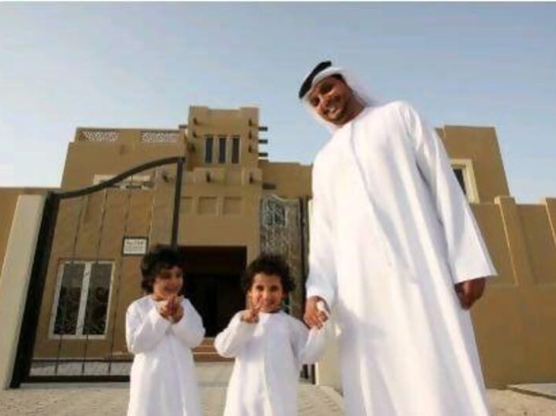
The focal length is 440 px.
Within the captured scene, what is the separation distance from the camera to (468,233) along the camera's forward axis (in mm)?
1814

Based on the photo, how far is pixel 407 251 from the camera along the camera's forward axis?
1864mm

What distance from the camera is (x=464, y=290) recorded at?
176 cm

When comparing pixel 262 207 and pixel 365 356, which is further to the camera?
pixel 262 207

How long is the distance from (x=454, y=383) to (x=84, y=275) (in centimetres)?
1217

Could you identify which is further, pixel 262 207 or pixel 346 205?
pixel 262 207

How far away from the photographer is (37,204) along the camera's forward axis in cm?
603

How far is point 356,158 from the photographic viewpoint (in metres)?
2.15

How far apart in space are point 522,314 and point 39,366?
9.71 metres

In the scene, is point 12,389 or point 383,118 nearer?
point 383,118

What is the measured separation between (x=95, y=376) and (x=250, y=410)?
4.30m

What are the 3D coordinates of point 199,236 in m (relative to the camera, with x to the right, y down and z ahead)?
(-2.35, 0.84, 13.24)

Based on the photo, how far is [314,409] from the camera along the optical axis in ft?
13.2

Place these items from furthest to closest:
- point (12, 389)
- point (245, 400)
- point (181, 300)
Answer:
point (12, 389)
point (181, 300)
point (245, 400)

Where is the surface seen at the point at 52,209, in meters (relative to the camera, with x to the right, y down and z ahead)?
(-3.09, 0.02, 6.12)

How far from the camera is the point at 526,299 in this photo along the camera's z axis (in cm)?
642

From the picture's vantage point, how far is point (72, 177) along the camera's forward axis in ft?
50.9

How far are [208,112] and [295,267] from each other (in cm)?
1016

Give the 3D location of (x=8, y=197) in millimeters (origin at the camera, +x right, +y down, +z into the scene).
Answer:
(-3841, -146, 6361)

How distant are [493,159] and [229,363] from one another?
10.5 metres

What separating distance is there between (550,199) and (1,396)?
783 cm

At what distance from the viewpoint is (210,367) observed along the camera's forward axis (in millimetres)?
9064

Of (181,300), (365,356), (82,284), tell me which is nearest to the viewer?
(365,356)
